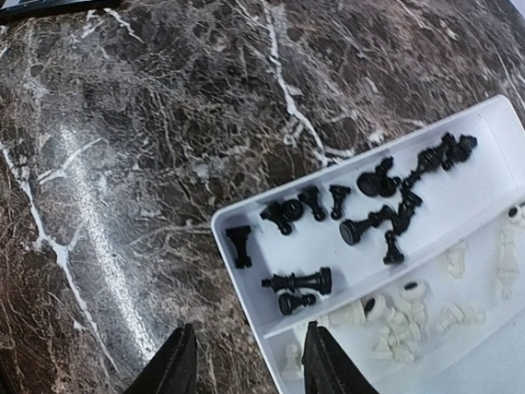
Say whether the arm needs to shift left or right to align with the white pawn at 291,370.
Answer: Right
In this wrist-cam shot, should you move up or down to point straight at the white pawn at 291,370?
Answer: Down
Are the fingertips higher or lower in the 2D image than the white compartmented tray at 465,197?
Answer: Lower
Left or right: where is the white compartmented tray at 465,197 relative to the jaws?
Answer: Right
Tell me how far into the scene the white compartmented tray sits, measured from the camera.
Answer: Around 8.6 in
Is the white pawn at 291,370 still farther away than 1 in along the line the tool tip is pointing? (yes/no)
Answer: Yes
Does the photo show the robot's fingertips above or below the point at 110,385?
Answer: Above
